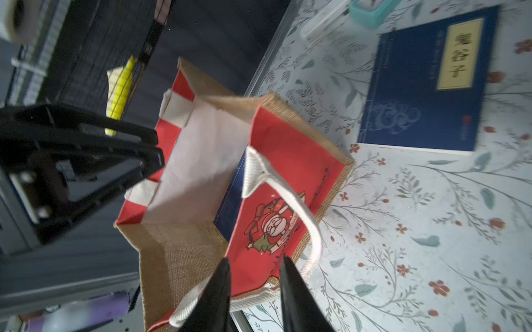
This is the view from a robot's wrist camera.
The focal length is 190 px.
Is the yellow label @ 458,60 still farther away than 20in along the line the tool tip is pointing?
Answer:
No
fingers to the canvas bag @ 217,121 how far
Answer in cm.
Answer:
Approximately 22.7cm
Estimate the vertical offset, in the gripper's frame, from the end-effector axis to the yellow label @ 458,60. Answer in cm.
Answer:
Up by 9.1cm
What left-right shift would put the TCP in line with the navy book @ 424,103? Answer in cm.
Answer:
Right by 23.7cm
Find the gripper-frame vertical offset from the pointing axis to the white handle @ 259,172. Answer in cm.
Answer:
Up by 2.0cm
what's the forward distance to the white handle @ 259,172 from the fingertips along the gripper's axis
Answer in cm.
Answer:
Approximately 5.9cm
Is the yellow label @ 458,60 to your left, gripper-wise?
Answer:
No
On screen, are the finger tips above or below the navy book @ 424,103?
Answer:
Below
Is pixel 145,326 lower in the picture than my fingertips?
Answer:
Yes
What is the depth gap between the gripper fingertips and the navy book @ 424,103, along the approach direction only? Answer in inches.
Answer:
Approximately 8.5in
